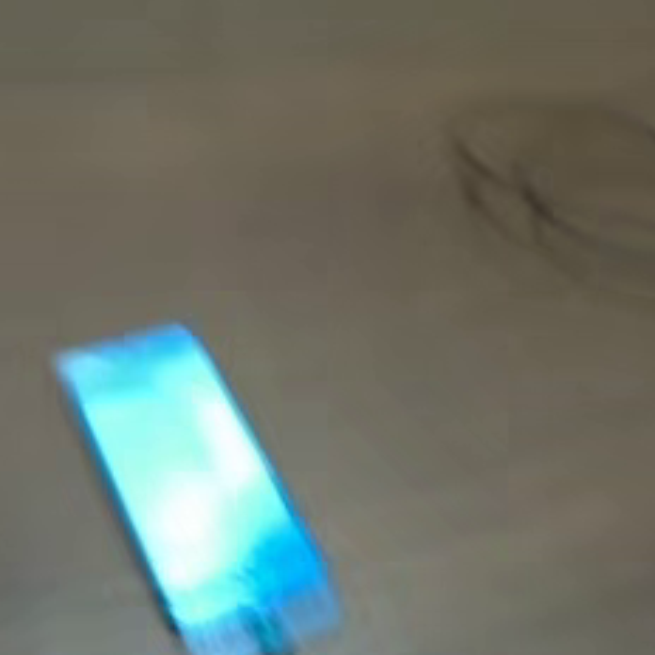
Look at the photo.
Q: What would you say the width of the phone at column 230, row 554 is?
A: Approximately 7 cm.
